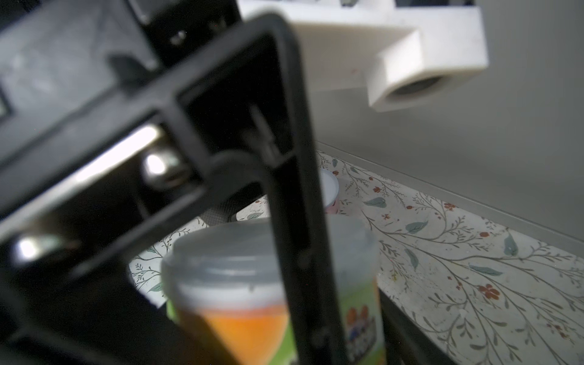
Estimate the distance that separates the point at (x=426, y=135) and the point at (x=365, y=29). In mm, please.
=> 250 mm
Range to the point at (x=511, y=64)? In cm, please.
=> 17.4 cm
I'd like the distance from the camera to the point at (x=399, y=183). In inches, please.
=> 13.3 in
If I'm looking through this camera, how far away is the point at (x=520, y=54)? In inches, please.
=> 6.6 in
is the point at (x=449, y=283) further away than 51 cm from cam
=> no
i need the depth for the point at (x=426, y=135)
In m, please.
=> 0.260 m
